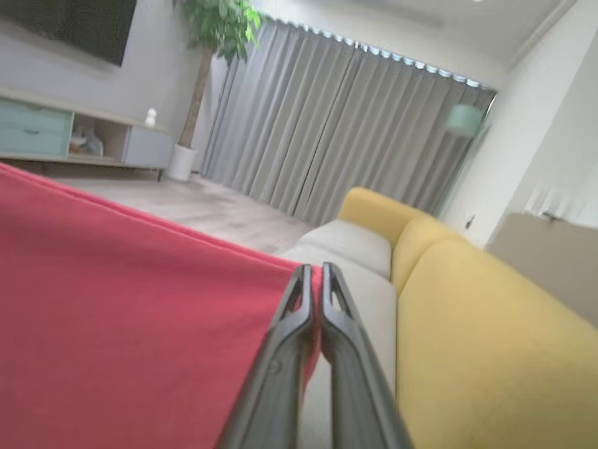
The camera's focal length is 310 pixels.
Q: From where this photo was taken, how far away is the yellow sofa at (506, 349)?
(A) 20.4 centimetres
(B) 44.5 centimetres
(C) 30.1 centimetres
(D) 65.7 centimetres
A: B
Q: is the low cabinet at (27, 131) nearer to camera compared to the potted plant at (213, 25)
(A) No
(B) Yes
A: B
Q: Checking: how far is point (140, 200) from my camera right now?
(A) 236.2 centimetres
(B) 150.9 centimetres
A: A
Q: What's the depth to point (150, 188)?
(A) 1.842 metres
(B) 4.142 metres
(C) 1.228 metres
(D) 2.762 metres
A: D
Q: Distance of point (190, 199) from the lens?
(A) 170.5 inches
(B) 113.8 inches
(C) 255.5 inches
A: B
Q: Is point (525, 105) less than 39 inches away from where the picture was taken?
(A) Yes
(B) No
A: B
